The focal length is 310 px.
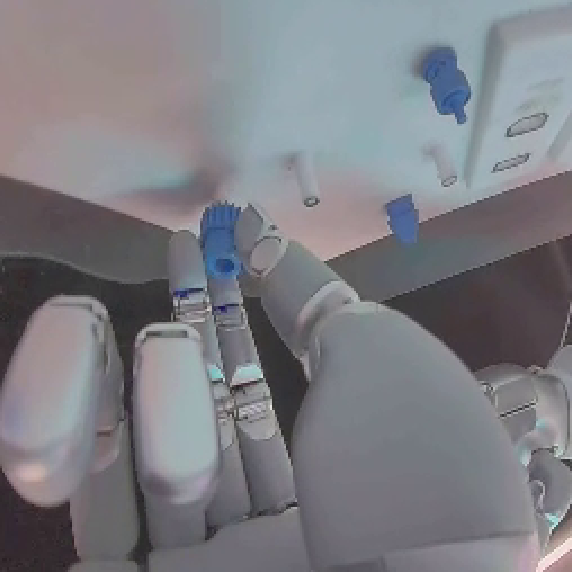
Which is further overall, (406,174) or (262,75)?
(406,174)

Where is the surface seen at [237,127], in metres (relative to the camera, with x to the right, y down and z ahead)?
(-0.018, -0.048, 0.110)

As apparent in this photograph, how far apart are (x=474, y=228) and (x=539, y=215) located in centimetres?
10.4

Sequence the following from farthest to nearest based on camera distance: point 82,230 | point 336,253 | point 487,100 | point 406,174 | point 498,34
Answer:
1. point 336,253
2. point 406,174
3. point 82,230
4. point 487,100
5. point 498,34

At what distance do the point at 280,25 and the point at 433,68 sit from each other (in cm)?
5.7

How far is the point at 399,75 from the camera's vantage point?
0.10 meters

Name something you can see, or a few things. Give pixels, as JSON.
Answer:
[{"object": "small blue gear", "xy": [224, 235]}]

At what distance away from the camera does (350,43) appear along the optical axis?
0.282 feet

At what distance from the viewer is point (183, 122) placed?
0.329ft

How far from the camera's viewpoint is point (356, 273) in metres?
0.37

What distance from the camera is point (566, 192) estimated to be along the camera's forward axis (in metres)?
0.23

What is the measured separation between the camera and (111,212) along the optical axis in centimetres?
13.2

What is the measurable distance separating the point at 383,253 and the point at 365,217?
0.355 ft

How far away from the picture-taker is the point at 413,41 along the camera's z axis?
0.283 ft

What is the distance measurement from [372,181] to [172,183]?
10.9cm

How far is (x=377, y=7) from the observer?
75 mm

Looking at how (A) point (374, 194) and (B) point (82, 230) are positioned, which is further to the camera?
(A) point (374, 194)

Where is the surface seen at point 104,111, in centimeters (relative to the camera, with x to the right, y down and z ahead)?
(-5.8, -4.6, 8.3)
